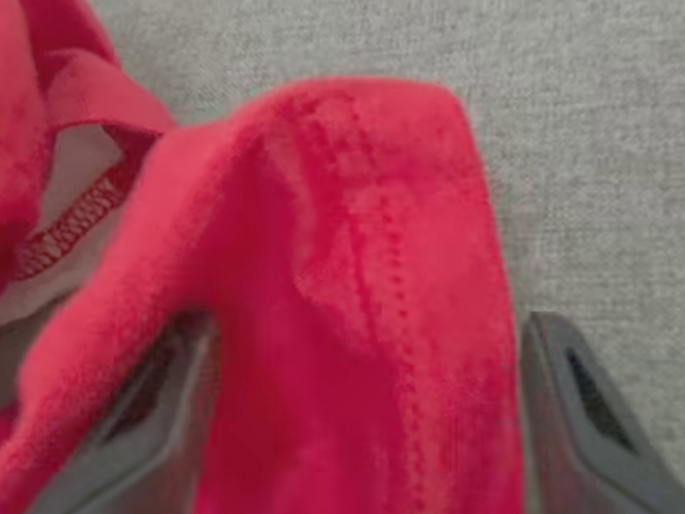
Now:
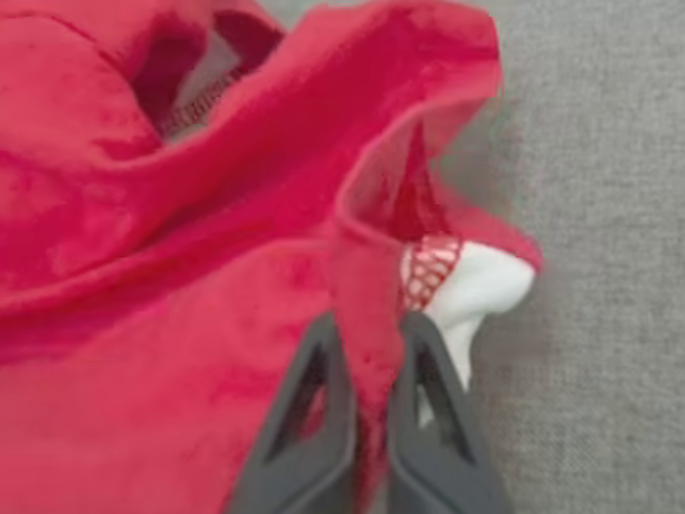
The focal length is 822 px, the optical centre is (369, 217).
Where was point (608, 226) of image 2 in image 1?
out of view
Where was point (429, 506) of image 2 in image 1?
on the gripper
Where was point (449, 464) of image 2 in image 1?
on the gripper
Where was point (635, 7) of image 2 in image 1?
out of view
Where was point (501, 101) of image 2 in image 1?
[511, 210]
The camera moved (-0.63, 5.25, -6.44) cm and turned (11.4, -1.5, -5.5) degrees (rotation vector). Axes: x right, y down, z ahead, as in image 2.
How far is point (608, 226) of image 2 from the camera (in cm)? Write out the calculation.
Same point in image 1: out of view, so can't triangulate
Depth by eye: about 15.5 cm
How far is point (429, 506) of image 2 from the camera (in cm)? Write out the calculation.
Same point in image 1: it moves with the camera, so can't triangulate
Depth by eye: about 7.3 cm
